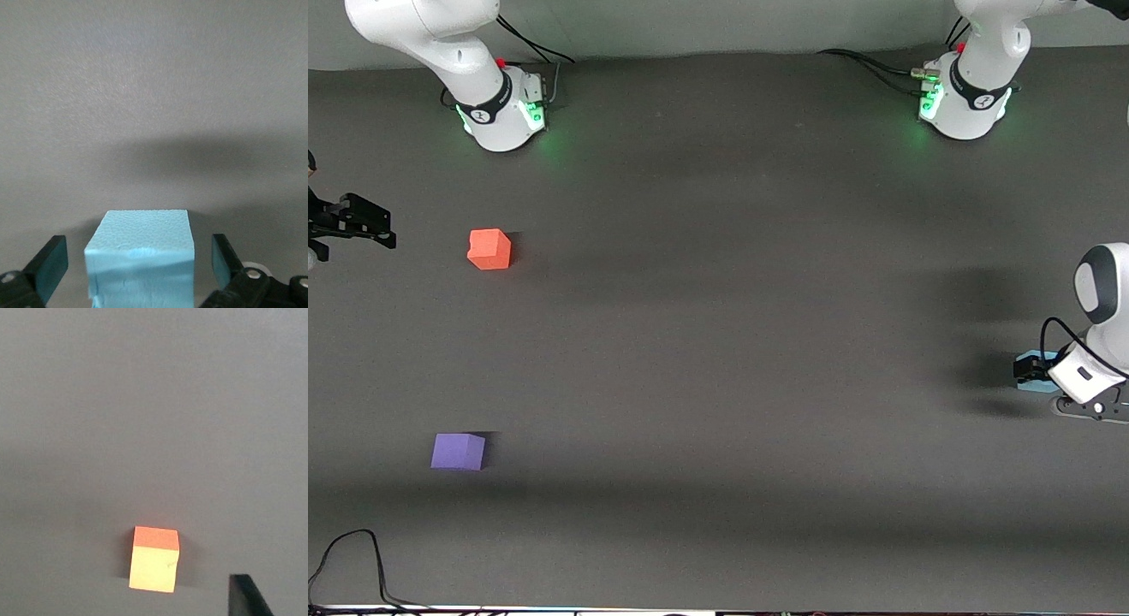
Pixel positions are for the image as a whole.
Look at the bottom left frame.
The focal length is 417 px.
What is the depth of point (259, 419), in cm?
54.8
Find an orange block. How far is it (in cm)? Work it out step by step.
Position in the image: (155, 559)
Opposite edges: (151, 590), (158, 528)
Span in the image = sqrt((158 - 151)^2 + (590 - 528)^2) = 62 px
Physical span: about 8.3 cm
Distance from the camera = focal length * physical span / span in the image = 417 * 8.3 / 62 = 55.8 cm
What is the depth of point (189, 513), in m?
0.583
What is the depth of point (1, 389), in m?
0.560
